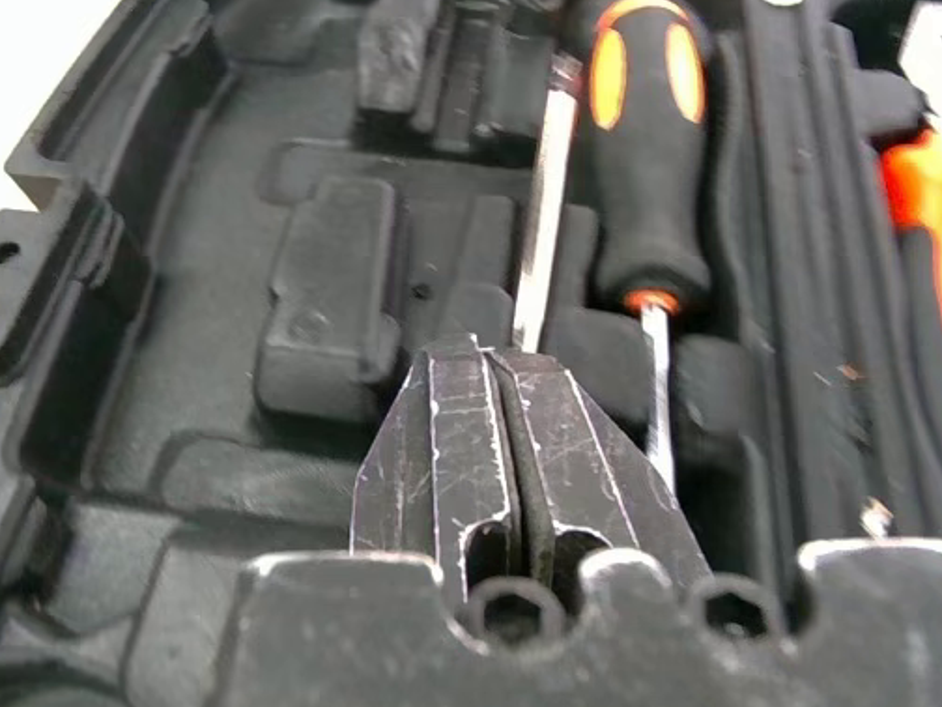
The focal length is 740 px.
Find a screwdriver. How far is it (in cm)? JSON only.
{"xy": [645, 73], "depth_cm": 15.5}
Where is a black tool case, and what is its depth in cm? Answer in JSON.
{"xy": [105, 590], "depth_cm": 11.0}
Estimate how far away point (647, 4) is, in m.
0.167
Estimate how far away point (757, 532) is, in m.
0.109
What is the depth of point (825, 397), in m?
0.114
